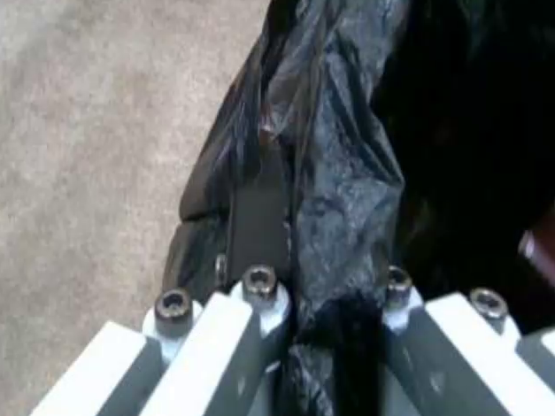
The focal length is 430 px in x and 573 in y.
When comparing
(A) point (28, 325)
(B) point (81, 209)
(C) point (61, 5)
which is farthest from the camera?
(C) point (61, 5)

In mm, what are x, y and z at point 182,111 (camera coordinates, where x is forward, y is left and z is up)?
(623, 138, 105)

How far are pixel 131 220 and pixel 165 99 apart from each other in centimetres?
18.1

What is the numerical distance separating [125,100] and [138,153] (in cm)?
7.9

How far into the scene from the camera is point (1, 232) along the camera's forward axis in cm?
44.3

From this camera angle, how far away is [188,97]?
25.31 inches

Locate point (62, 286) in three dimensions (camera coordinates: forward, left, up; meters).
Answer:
(0.437, 0.220, -0.060)

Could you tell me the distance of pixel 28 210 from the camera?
0.47m

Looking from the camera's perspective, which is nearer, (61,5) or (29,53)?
(29,53)

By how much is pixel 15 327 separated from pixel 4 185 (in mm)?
137

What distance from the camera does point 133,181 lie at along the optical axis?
1.745ft

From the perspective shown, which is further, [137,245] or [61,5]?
[61,5]

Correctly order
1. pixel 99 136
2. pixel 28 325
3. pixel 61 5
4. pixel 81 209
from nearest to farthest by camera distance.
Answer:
pixel 28 325 < pixel 81 209 < pixel 99 136 < pixel 61 5

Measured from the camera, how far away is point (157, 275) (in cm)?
48.0

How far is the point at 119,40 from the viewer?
66.0cm

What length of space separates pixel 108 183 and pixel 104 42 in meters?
0.22

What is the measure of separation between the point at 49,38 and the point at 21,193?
0.742 feet

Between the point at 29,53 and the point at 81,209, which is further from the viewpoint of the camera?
the point at 29,53

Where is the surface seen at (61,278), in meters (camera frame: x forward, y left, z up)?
(0.440, 0.223, -0.054)

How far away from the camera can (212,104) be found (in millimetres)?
650

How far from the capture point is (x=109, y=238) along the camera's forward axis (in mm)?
483

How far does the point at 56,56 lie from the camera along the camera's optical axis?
0.60 meters

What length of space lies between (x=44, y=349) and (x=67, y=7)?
17.20 inches
